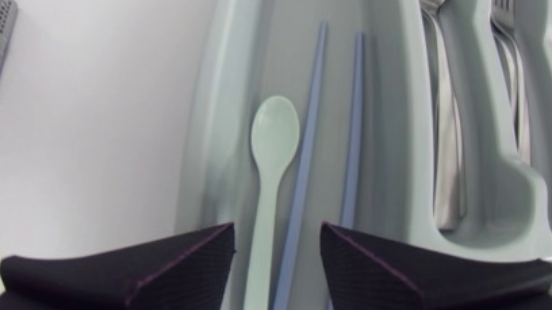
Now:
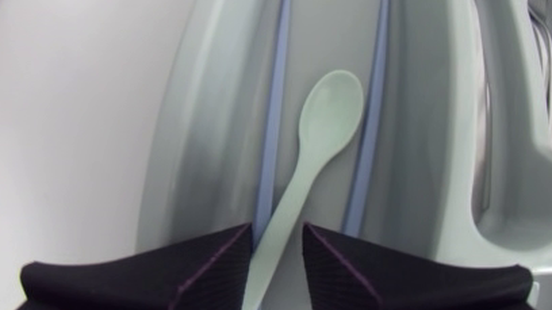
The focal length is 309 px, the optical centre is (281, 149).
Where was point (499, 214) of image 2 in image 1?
[476, 219]
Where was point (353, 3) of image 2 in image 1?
[331, 45]
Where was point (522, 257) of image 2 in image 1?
[490, 254]
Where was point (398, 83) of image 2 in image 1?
[374, 114]
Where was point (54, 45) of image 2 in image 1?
[69, 97]
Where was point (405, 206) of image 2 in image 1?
[383, 218]
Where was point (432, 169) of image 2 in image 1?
[400, 186]
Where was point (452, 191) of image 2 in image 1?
[416, 202]
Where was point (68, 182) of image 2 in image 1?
[94, 219]
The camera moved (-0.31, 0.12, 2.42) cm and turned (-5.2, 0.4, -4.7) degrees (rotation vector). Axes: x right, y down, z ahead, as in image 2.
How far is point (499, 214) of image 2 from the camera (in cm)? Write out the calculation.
Match in image 1: (476, 219)
Lens distortion: too large to triangulate
Depth ≈ 11.8 cm
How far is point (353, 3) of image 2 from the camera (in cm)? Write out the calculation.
Match in image 1: (331, 45)
Lens distortion: too large to triangulate
Depth ≈ 14.4 cm
